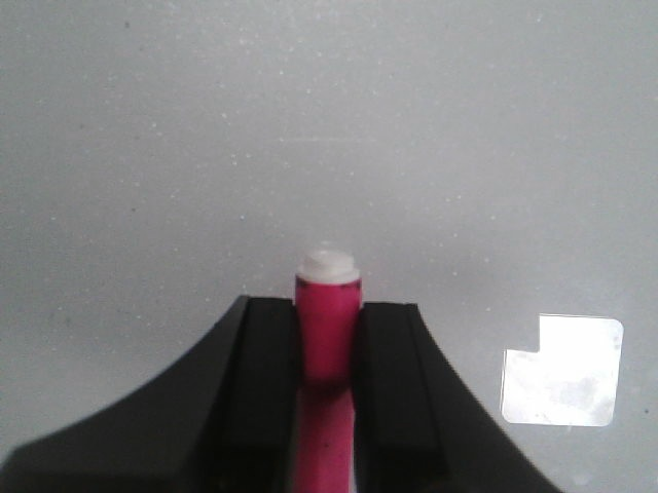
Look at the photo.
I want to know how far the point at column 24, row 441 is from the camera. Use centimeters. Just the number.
13.9
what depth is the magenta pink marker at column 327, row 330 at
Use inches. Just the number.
4.2
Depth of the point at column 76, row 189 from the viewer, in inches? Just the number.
5.2
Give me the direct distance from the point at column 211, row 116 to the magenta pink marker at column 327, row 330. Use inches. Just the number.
2.4
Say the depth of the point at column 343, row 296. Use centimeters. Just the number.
10.7
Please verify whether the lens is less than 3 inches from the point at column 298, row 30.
No.
